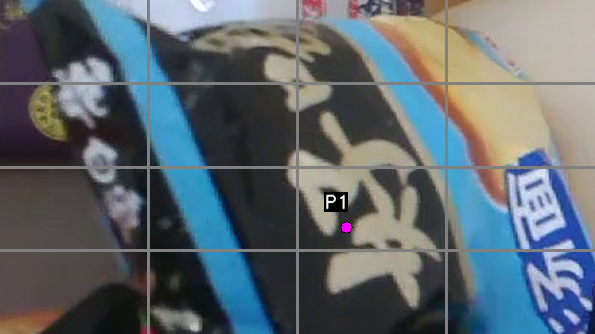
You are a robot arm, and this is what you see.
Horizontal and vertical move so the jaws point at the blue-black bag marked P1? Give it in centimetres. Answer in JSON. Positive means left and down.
{"left_cm": 0.3, "down_cm": -3.0}
